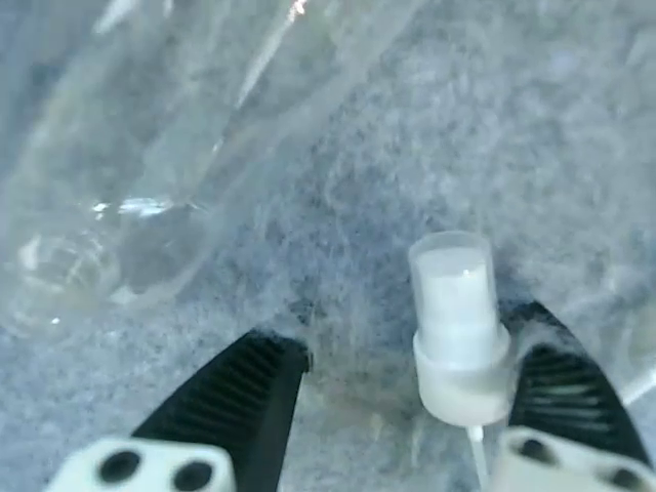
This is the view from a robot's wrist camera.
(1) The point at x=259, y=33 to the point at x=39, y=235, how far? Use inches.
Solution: 2.8 in
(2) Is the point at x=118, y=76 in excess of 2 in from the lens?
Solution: yep
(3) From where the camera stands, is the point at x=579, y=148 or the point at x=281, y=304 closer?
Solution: the point at x=579, y=148
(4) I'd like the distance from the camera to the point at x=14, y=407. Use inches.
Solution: 5.7 in
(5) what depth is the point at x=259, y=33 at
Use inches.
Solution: 3.4 in
